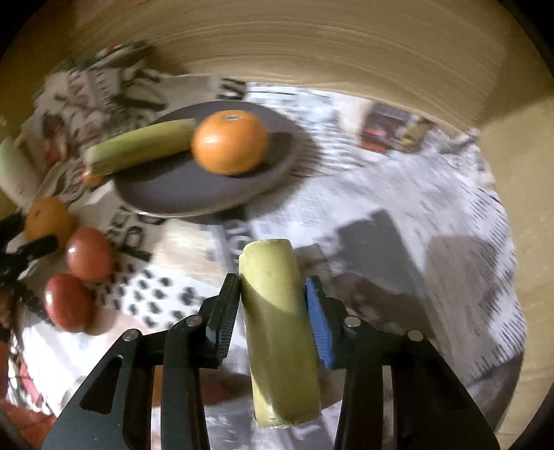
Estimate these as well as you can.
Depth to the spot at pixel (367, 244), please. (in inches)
6.0 in
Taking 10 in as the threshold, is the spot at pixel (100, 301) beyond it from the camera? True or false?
false
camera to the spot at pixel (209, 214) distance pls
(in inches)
6.6 in
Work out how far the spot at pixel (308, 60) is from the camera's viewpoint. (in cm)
20.5 cm
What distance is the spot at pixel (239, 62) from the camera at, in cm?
22.7 cm
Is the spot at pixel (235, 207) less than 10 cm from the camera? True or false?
false
